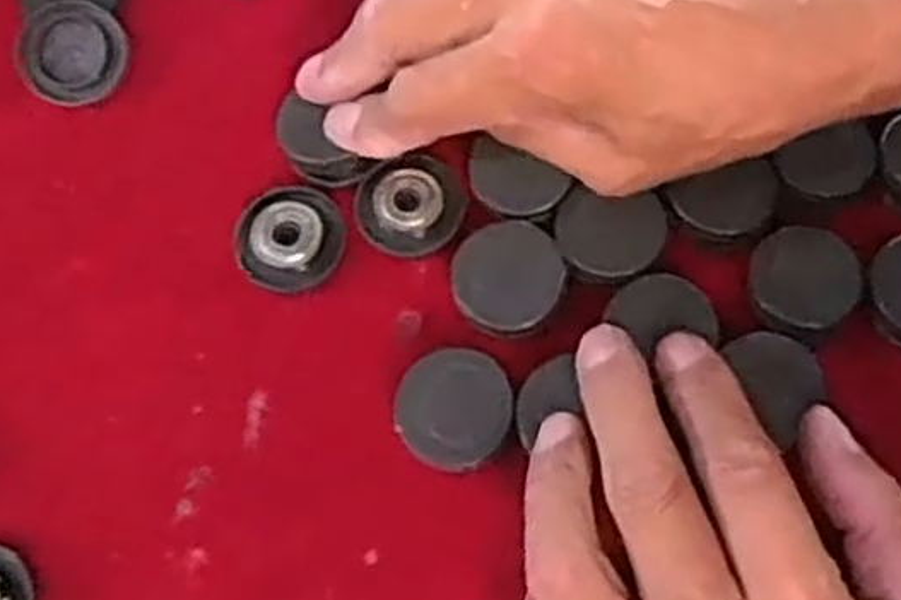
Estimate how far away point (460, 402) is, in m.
0.312
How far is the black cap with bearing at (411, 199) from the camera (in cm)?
34.9
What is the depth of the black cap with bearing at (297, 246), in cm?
34.6
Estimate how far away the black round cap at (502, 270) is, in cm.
33.8
